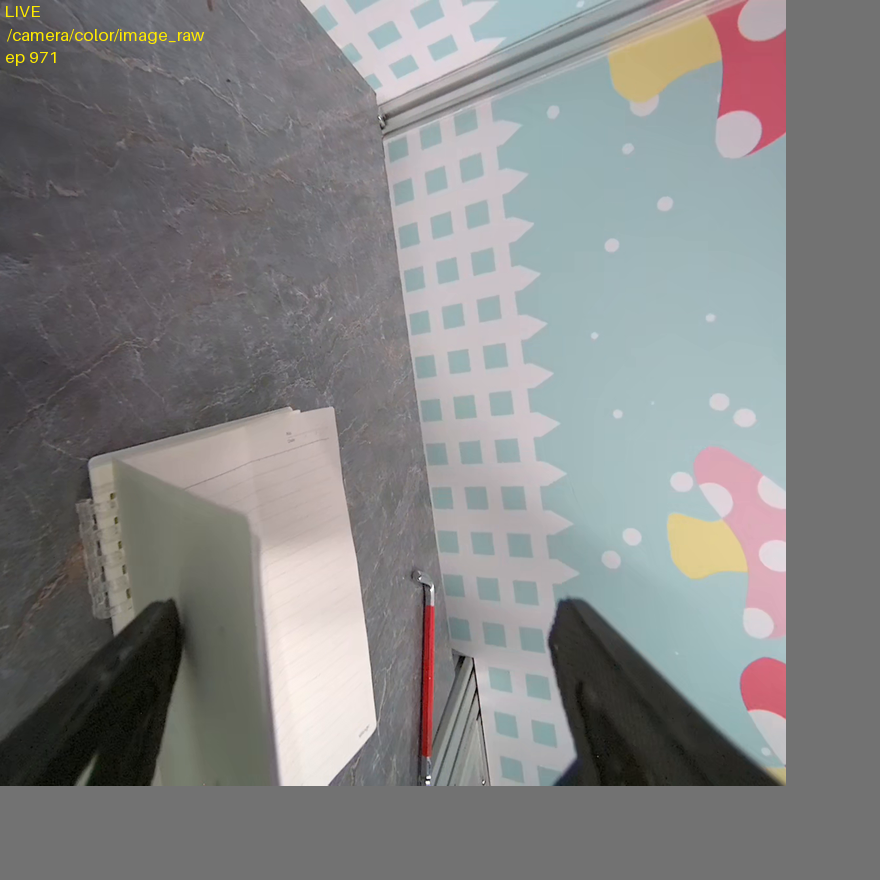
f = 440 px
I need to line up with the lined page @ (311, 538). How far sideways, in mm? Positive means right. -33
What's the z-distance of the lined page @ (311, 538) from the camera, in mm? 314
